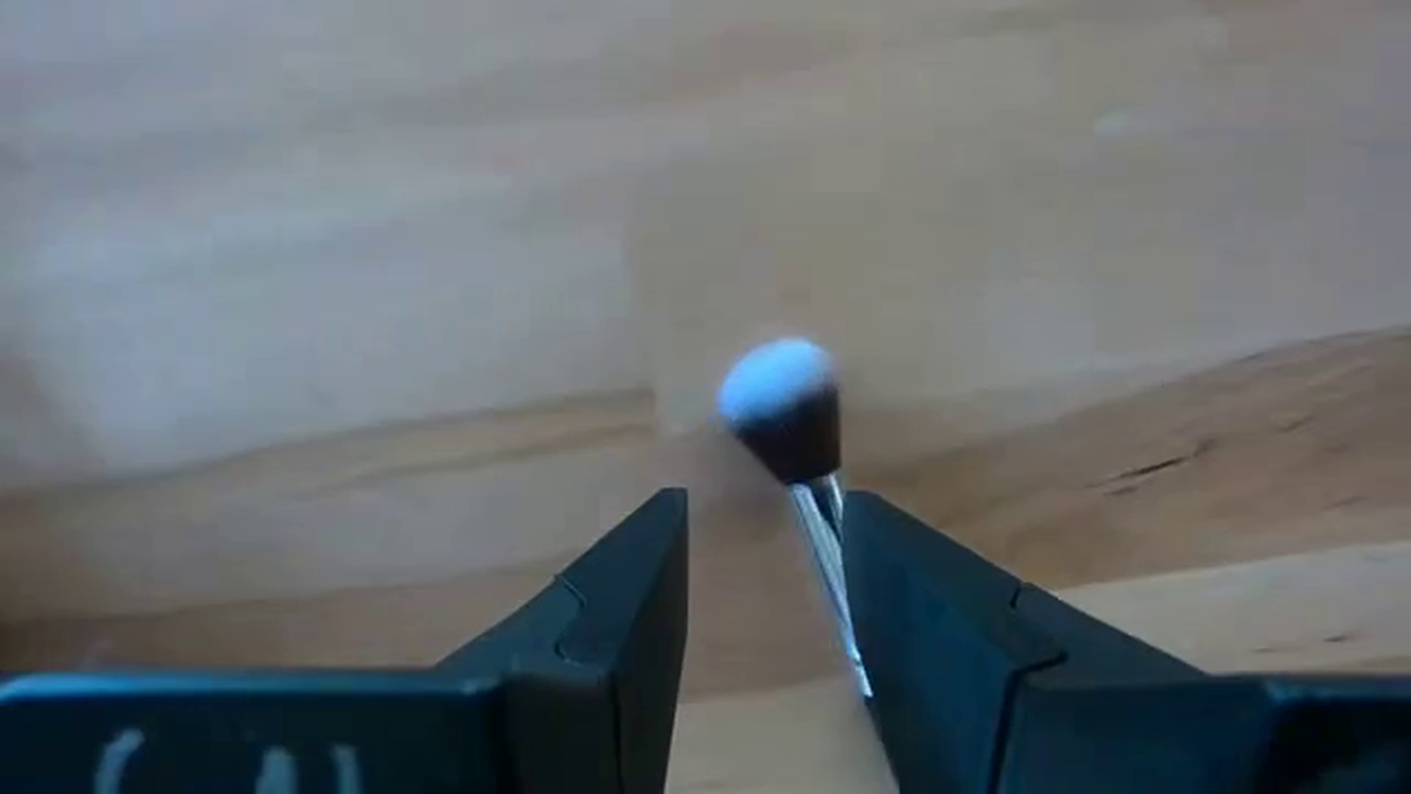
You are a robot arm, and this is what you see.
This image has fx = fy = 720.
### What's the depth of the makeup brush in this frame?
5.3 inches

